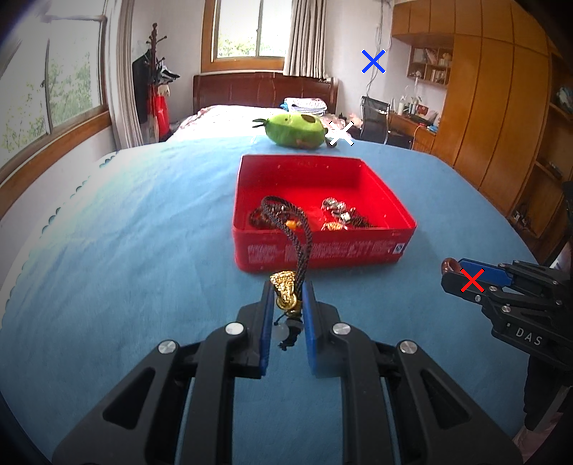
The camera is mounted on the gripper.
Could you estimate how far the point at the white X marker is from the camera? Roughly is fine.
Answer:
about 2005 mm
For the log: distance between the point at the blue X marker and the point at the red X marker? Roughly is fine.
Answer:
about 3336 mm
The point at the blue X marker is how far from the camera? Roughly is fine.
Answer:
about 2156 mm
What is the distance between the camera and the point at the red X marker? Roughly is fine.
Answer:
about 119 mm
